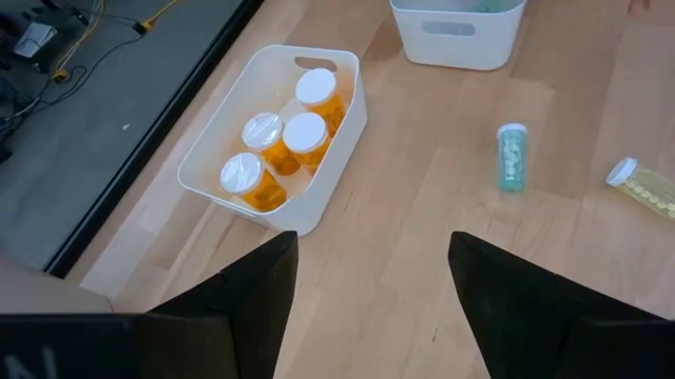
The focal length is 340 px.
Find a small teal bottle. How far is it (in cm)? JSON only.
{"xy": [512, 133], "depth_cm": 33.4}
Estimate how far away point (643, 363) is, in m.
0.044
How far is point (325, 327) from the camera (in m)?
0.323
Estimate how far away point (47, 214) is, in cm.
184.0
